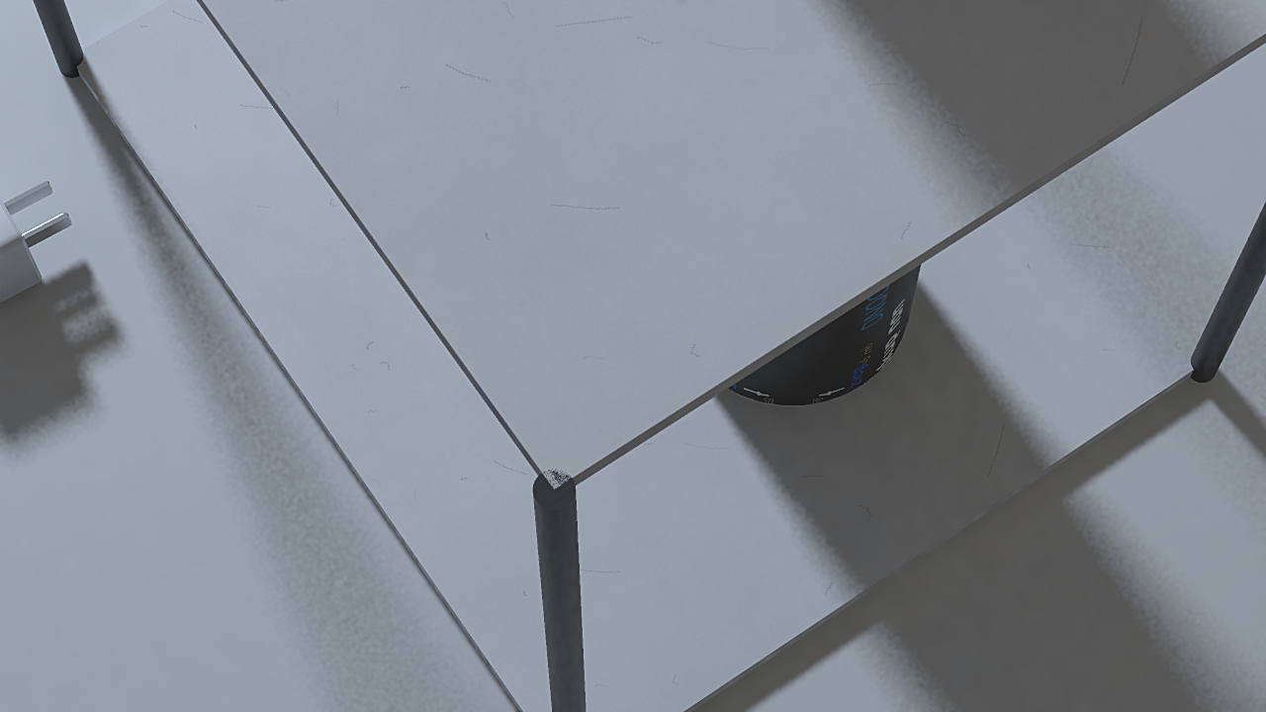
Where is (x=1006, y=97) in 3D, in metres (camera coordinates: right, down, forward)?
(0.082, -0.057, 0.617)

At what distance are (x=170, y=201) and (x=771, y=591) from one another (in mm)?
225

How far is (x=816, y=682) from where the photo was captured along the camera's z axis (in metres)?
0.83

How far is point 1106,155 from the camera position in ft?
2.94

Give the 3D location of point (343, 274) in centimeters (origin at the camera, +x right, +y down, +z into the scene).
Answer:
(-8.9, -2.5, 87.2)

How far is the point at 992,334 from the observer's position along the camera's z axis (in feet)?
2.84

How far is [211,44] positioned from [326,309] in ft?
0.33

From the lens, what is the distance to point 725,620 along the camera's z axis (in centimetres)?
82.9

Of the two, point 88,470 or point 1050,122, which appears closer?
point 1050,122

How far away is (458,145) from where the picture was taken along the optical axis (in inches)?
24.10

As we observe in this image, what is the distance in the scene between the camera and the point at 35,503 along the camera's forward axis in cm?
84.8

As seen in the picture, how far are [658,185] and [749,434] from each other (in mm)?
252

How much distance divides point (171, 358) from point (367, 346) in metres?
0.06

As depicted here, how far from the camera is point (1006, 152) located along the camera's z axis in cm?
61.2

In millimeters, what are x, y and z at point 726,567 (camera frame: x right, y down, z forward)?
(28, 63, 835)

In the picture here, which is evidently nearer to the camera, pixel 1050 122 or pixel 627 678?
pixel 1050 122

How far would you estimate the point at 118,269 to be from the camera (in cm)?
87.8

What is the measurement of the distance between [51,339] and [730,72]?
1.068ft

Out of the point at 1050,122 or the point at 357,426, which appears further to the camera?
the point at 357,426

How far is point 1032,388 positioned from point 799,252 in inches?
10.66

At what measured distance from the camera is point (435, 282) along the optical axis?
600 mm
